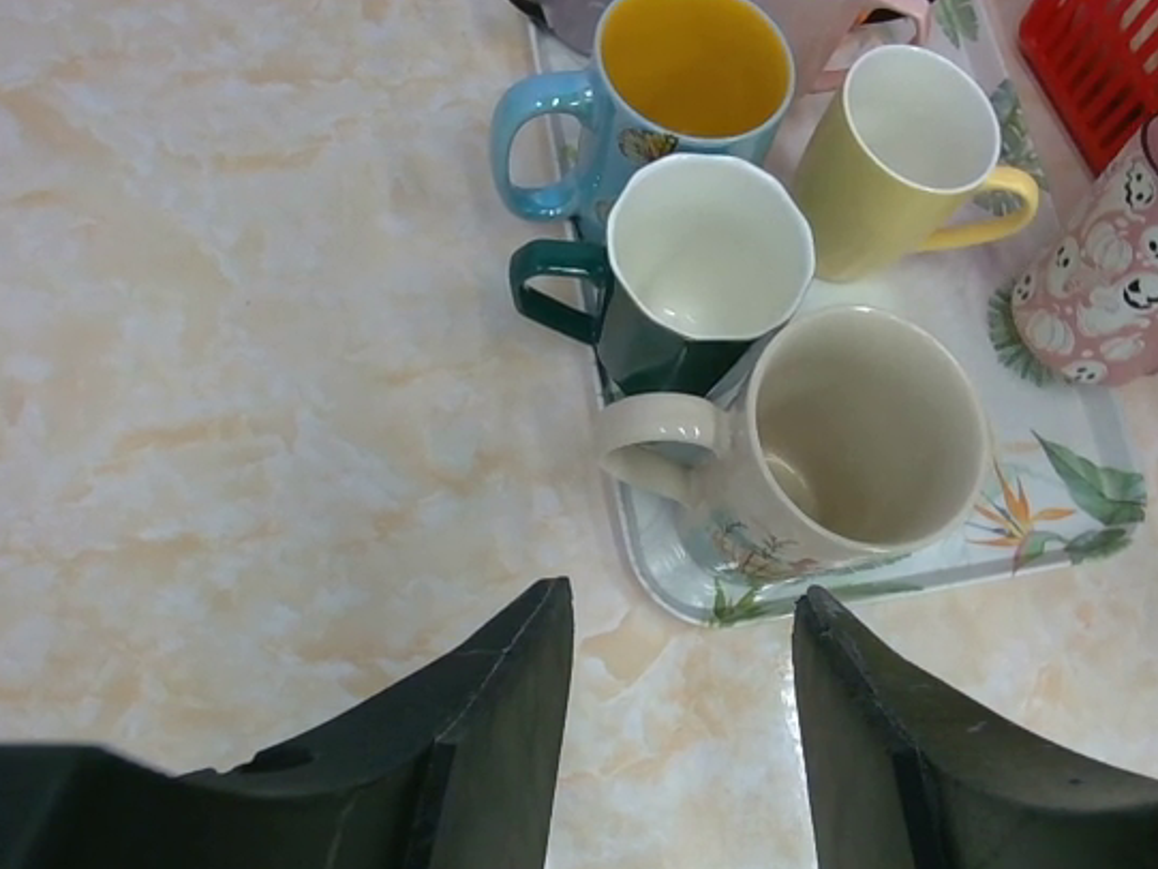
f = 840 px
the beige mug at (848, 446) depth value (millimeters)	373
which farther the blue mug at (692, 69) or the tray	tray
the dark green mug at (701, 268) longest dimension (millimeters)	114
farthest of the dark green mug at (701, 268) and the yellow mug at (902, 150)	yellow mug
